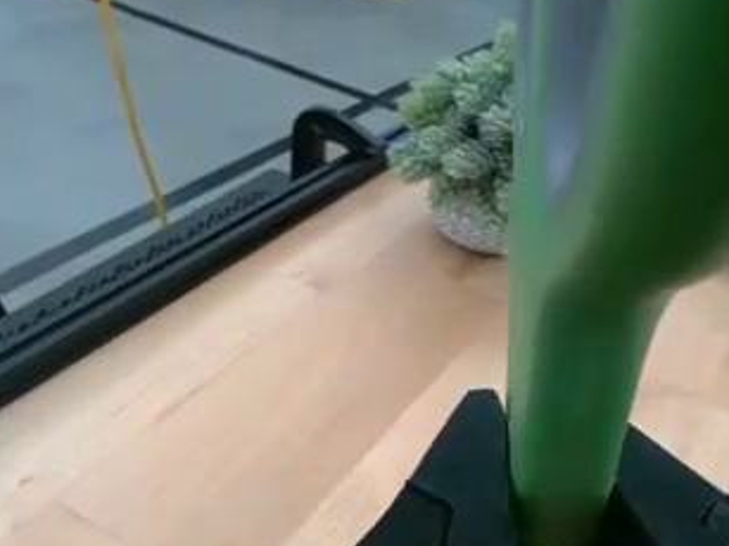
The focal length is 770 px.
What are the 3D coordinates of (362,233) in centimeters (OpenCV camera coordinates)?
(0.0, -2.7, 54.7)

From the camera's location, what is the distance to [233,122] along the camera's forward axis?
8.626 ft

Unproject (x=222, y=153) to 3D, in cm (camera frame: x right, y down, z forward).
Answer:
(-42.4, -36.5, 243.8)

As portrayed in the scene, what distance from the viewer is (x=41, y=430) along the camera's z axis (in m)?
0.385

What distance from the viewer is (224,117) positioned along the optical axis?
103.96 inches

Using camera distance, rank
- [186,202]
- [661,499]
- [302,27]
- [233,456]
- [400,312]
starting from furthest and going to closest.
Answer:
[302,27], [186,202], [400,312], [233,456], [661,499]

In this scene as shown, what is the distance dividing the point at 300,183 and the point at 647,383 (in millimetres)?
278

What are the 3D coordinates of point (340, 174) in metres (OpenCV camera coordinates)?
(-0.016, -0.074, 0.587)

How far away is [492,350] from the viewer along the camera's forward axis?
453 mm

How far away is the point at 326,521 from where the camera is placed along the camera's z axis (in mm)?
350

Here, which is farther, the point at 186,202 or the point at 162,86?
the point at 162,86

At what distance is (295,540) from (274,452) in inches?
2.05

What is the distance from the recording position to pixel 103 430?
0.387m

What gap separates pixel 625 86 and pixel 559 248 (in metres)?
0.016

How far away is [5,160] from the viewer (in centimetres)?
229.3

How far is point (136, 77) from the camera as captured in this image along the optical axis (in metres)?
2.835

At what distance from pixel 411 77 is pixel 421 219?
102.88 inches

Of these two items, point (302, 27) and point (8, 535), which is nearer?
point (8, 535)

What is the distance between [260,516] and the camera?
0.350 m

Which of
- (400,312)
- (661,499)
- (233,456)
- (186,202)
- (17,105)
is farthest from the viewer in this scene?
(17,105)

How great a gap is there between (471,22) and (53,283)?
2.523 m

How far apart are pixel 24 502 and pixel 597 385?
0.340m

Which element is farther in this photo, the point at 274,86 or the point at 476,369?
the point at 274,86
